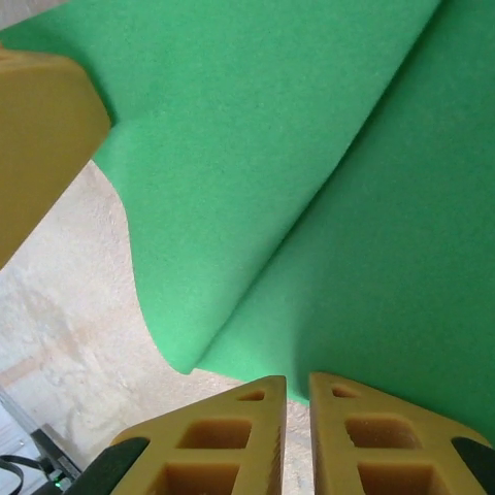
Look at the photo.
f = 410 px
**Question:** From the wrist cam's point of view, where is the green sheet seen at x=451, y=275 relative to the gripper's aim, horizontally and vertically? Reply in plain English.
**Answer:** Translate 2.3 cm to the right and 4.1 cm up.

**Question:** With respect to the gripper, is the green paper seen at x=237, y=102 located on the left or on the right? Reply in plain English.
**Answer:** From what I can see, left.

**Question:** how far is the green paper seen at x=237, y=102 off the gripper line vertically in the hand cam
Reply in plain English.
**Answer:** 6.3 cm up relative to the gripper axis.

